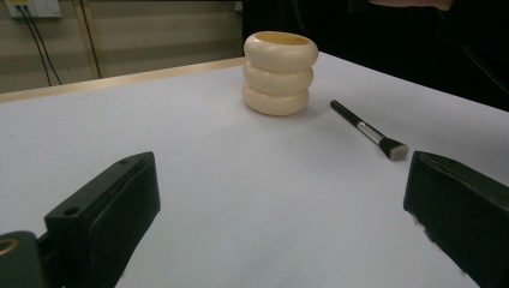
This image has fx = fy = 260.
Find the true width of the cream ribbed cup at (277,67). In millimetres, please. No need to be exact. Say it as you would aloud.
ninety-four millimetres

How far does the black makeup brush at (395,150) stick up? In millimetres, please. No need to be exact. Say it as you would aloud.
nineteen millimetres

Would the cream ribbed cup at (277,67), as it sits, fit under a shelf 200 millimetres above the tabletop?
yes

